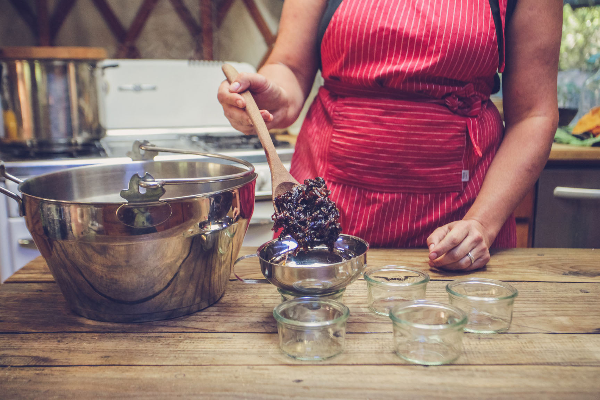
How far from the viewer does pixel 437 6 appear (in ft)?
2.69

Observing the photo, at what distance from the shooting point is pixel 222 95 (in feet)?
2.47

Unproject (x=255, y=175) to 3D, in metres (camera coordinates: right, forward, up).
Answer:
(-0.06, 0.67, 0.03)

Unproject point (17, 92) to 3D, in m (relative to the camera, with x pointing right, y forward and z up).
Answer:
(-0.86, 1.52, 0.33)

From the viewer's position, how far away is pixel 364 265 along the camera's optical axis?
568 millimetres

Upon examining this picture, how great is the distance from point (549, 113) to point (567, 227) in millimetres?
869

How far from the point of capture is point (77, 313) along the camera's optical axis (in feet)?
1.94

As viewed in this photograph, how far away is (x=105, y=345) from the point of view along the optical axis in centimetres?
52

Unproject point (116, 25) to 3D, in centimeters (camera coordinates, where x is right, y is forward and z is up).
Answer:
(-76, 208, 73)

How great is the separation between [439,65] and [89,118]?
121 cm

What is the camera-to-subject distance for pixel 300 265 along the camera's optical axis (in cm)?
59

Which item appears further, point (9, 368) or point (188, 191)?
point (188, 191)

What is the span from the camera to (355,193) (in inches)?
35.3

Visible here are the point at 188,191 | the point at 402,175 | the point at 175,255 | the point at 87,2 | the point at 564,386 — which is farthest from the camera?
the point at 87,2

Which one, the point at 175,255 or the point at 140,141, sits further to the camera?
the point at 140,141

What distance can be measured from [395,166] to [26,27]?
1.87 m

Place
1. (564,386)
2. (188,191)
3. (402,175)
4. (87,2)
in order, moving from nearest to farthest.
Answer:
(564,386) < (188,191) < (402,175) < (87,2)

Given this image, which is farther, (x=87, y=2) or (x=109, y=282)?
(x=87, y=2)

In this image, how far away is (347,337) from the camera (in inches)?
20.6

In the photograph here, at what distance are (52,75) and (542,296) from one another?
1.47 m

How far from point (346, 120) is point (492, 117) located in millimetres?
264

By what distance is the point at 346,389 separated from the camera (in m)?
0.43

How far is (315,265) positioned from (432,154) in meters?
0.37
